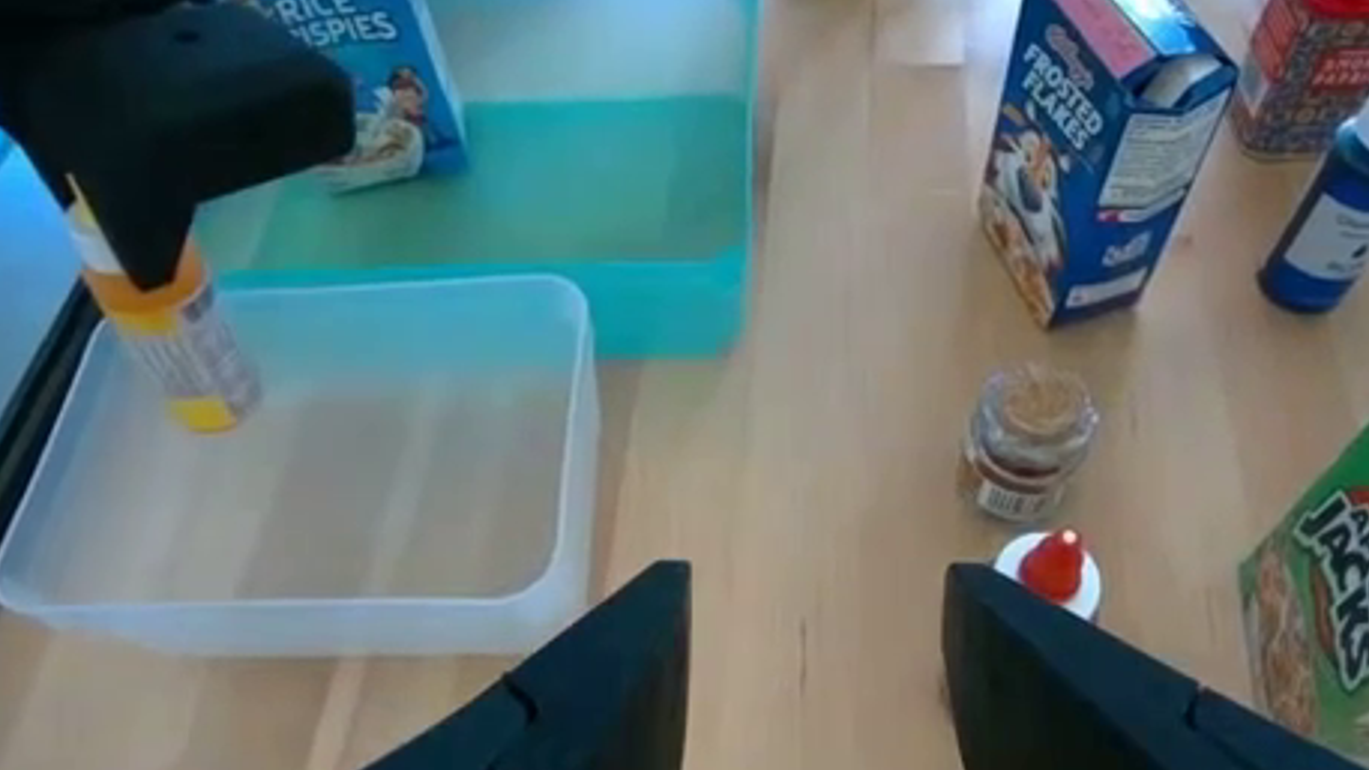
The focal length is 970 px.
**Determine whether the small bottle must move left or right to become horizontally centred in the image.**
Right

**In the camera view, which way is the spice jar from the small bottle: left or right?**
Right

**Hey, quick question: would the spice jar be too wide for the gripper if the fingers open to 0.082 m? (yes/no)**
No

